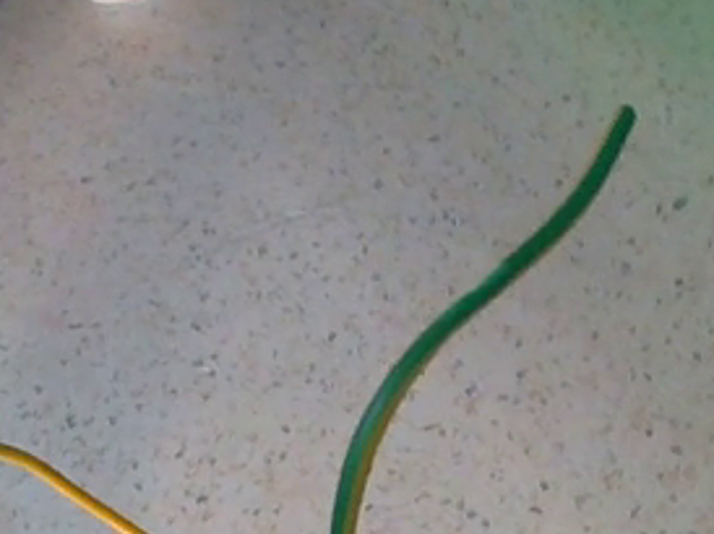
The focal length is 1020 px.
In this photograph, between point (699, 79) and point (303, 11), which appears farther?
point (303, 11)

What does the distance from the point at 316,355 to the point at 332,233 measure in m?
0.051

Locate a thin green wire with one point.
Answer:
(446, 321)

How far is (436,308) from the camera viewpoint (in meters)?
0.338

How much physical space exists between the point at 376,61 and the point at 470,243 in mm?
106

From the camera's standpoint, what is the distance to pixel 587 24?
0.387 meters

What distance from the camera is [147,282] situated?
1.286 ft

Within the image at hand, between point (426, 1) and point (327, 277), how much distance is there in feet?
0.449

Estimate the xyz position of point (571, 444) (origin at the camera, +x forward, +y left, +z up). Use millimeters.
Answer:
(295, -62, -51)

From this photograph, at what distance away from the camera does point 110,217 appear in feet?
1.382

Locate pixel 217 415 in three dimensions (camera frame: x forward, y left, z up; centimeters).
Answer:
(34.5, 4.7, -5.0)

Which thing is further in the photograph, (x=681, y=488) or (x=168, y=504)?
(x=168, y=504)

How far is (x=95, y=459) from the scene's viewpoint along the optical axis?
35.3cm

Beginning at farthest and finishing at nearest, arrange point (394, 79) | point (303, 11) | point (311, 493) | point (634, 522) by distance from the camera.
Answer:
point (303, 11) → point (394, 79) → point (311, 493) → point (634, 522)

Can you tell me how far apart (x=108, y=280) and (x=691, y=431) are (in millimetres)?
227

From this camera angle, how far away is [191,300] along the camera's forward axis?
14.90 inches

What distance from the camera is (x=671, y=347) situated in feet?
0.989

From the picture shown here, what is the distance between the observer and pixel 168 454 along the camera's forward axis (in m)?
0.343
